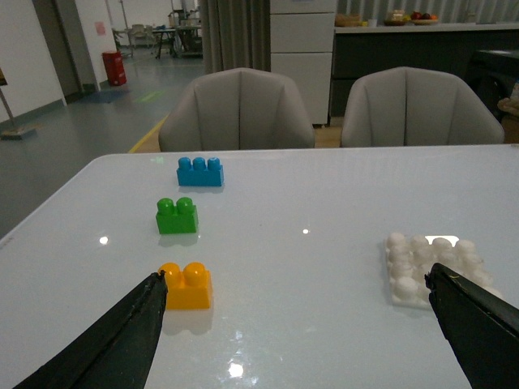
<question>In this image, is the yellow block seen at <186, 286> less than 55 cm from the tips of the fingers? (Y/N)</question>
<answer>Y</answer>
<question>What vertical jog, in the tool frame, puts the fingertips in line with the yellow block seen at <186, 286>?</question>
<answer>down 21.9 cm</answer>
